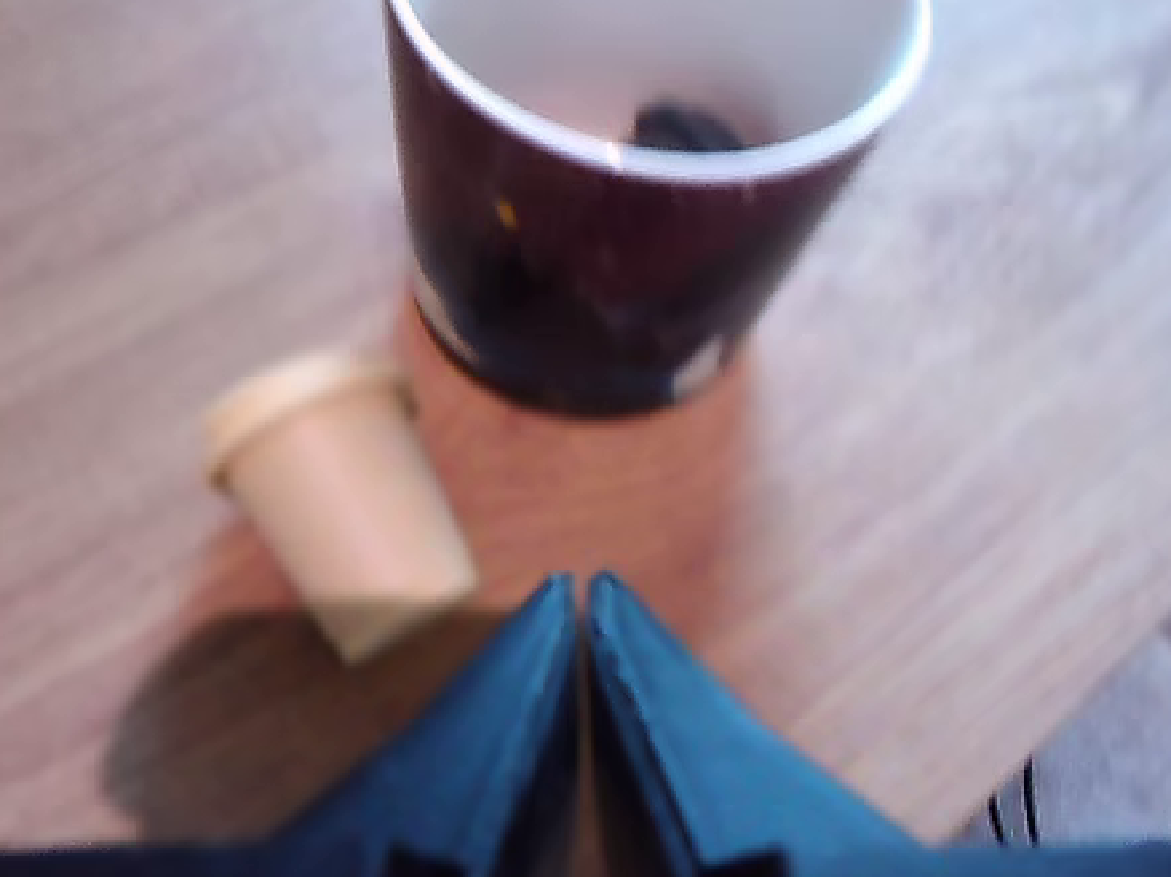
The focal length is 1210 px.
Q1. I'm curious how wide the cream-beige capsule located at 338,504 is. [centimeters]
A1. 2.8

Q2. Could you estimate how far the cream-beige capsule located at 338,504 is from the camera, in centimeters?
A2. 18.2

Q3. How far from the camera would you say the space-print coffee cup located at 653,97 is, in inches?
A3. 9.1

